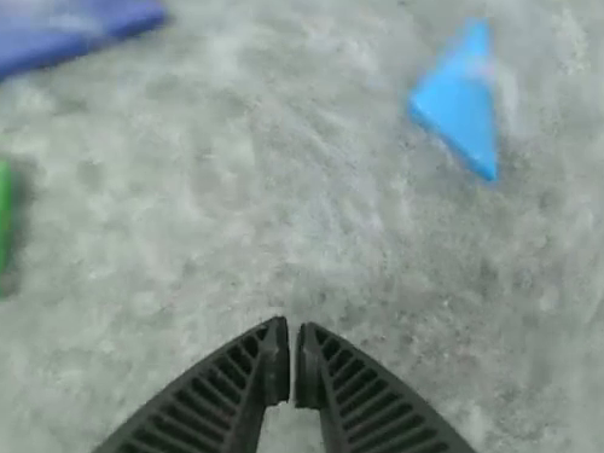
How long would a straight line from the surface at 214,335 to the surface at 214,399 be? Answer in a sentence. The Euclidean distance from the surface at 214,335 to the surface at 214,399 measures 4.9 cm.
Which one is more in the foreground, the surface at 214,399 or the surface at 261,94? Answer in a sentence. Weighing the surface at 214,399 against the surface at 261,94 for camera distance, the nearer is the surface at 214,399.
Along the viewing direction, how far away is the small light-blue triangle located at 462,103? Answer in a sentence. The estimated depth of the small light-blue triangle located at 462,103 from the camera is 16.3 cm.
What is the direct line distance between the small light-blue triangle located at 462,103 and the surface at 407,185? Answer in a sentence. The distance of the small light-blue triangle located at 462,103 from the surface at 407,185 is about 2.9 cm.
Tell me the distance from the viewpoint to the surface at 434,17. Answer in a sentence. The scene depth at the surface at 434,17 is 16.9 cm.
How far away from the viewer does the surface at 500,313 sit? Answer in a sentence. The range from the camera to the surface at 500,313 is 16.5 cm.
The surface at 261,94 from the surface at 434,17, distance? Answer in a sentence. The surface at 261,94 and the surface at 434,17 sit about 5.9 cm from each other.
Give the depth of the surface at 214,335 relative to the camera. Answer in a sentence. From the viewpoint of this photo, the surface at 214,335 is 15.1 cm away.
